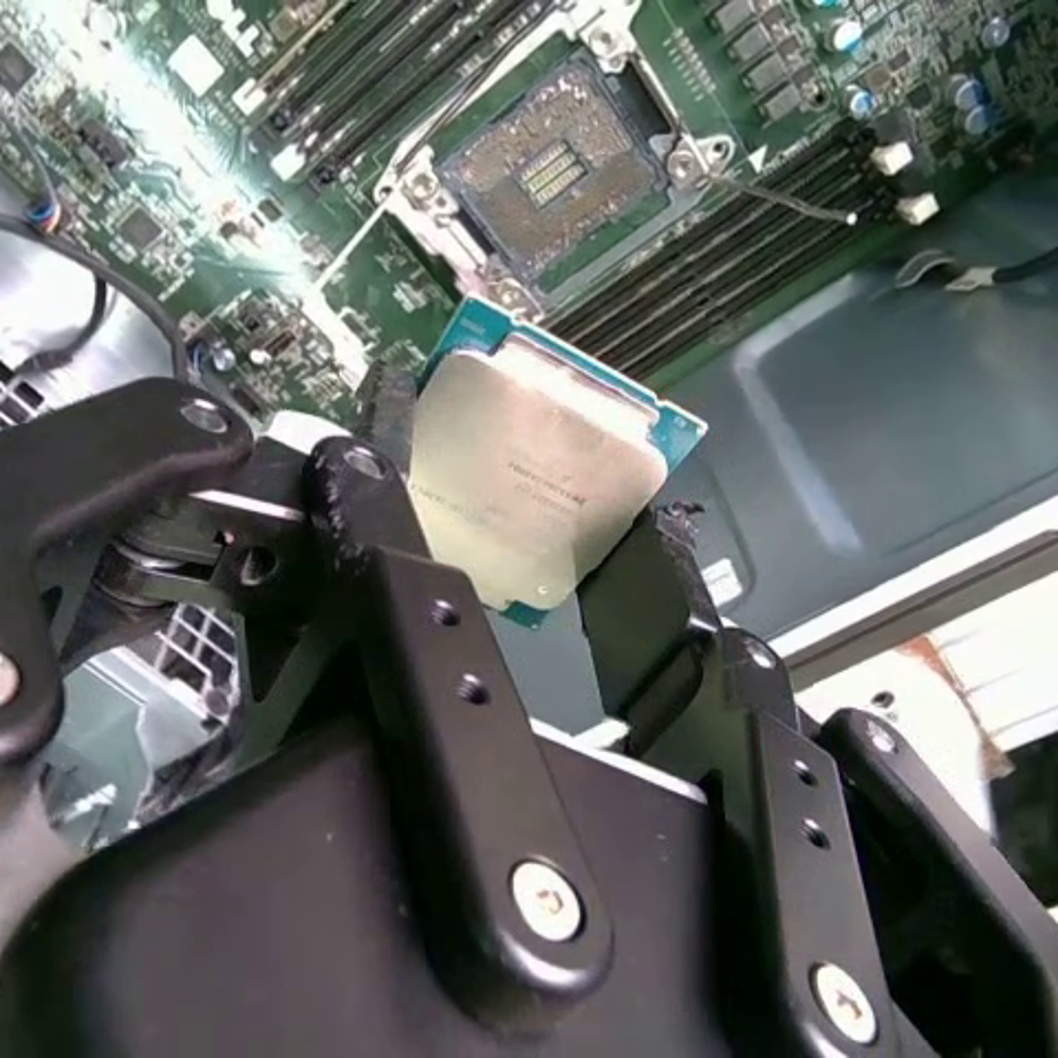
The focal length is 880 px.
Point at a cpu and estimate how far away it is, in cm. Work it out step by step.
Position in the image: (541, 474)
Opposite edges: (415, 408), (624, 530)
Size in the image = sqrt((624 - 415)^2 + (530 - 408)^2) = 242 px
True size: about 4.2 cm
Distance from the camera = focal length * true size / size in the image = 880 * 4.2 / 242 = 15.3 cm
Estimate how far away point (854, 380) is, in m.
0.27
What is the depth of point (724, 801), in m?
0.09
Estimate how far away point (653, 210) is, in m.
0.29
